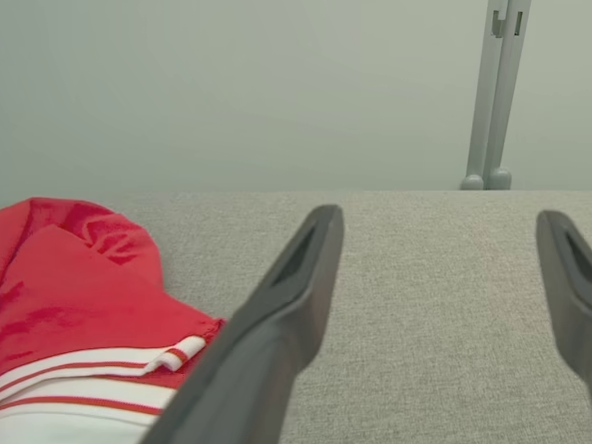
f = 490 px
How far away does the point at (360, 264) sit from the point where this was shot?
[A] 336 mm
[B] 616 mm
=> [A] 336 mm
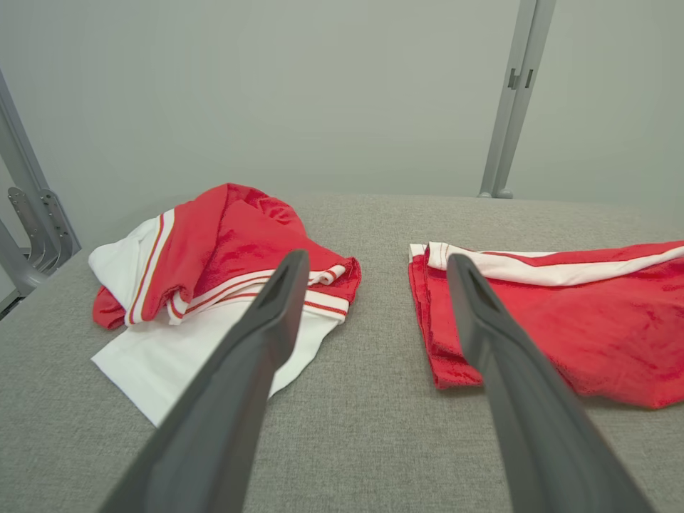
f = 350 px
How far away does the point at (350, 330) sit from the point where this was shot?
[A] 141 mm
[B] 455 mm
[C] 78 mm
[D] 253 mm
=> [D] 253 mm
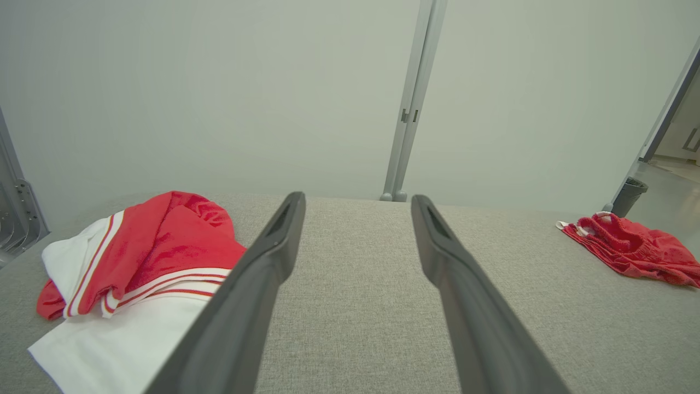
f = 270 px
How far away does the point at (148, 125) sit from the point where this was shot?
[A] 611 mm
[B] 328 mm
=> [A] 611 mm
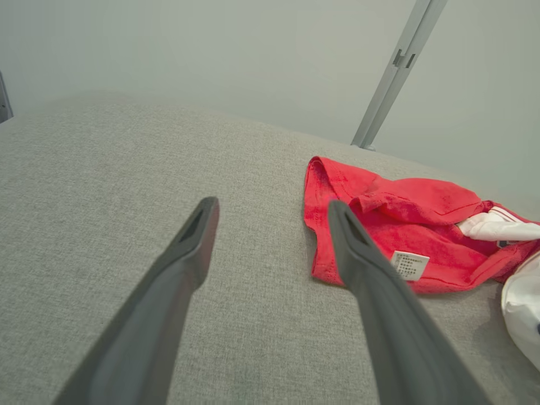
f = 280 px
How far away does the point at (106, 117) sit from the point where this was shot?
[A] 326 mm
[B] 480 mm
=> [A] 326 mm
